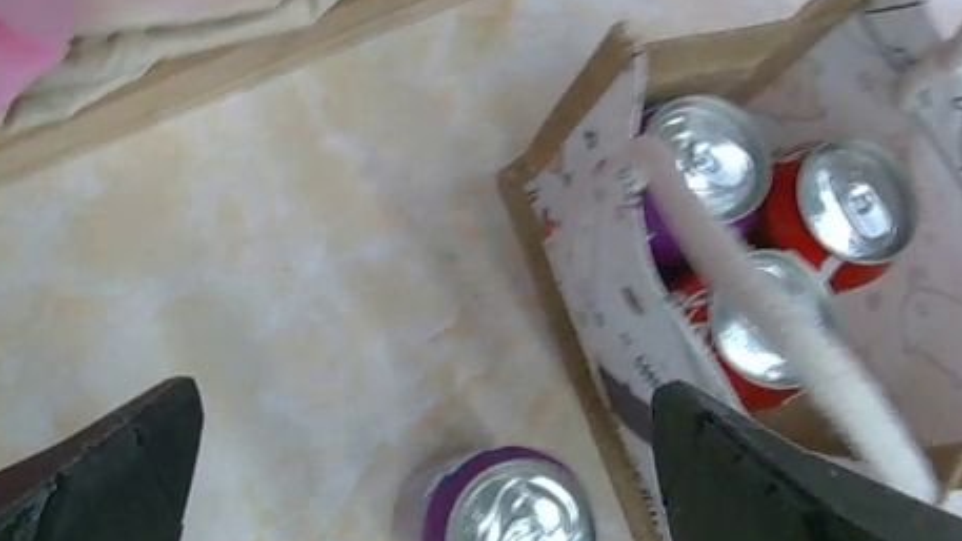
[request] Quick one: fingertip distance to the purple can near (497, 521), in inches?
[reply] 5.7 in from the fingertips.
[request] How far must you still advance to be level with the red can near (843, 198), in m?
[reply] Looks like 0.163 m.
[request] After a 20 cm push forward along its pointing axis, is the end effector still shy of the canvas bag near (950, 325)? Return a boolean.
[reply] false
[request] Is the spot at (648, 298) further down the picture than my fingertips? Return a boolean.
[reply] False.
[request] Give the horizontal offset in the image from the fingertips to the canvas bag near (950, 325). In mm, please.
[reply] My estimate is 231 mm to the right.
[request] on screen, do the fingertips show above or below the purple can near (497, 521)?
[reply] In the image, the fingertips are above the purple can near (497, 521).
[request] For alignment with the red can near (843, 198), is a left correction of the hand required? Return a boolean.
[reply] false
